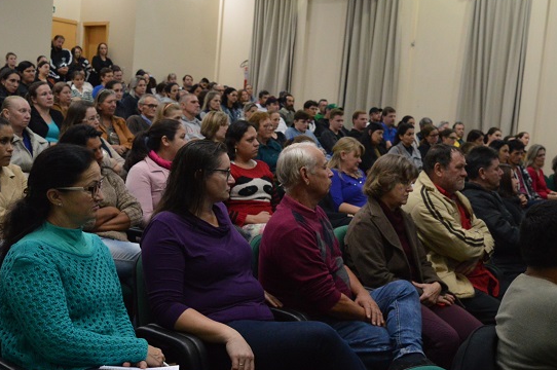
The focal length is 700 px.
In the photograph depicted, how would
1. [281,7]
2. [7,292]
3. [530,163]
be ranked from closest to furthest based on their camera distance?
[7,292], [530,163], [281,7]

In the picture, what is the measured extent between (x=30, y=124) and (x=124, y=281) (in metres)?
2.27

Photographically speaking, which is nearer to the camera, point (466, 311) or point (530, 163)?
point (466, 311)

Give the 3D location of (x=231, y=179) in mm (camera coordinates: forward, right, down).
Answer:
(3266, -217, -26)

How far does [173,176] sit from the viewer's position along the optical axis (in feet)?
7.56

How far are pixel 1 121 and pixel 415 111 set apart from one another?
28.7 feet

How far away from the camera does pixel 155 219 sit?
2201 millimetres

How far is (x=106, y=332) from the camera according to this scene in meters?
1.87

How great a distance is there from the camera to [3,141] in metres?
2.81

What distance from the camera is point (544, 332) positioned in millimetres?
1610

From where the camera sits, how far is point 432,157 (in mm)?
3264

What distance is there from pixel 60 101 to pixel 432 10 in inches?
266

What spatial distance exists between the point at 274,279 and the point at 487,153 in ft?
5.73

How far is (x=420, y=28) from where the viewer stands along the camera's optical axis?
35.3 ft

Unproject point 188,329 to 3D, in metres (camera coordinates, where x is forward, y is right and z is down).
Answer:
(2.04, -0.26, 0.42)

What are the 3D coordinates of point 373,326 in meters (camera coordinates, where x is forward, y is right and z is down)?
(2.49, 0.34, 0.51)

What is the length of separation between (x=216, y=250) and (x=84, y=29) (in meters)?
11.9

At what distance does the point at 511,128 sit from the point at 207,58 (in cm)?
607

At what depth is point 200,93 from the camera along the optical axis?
9557 mm

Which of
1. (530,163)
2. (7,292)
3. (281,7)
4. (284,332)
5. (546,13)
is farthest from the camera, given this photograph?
(281,7)

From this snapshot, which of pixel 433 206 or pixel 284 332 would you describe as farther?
pixel 433 206

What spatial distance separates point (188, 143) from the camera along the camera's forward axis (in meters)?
2.34

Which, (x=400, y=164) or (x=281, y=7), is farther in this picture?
(x=281, y=7)
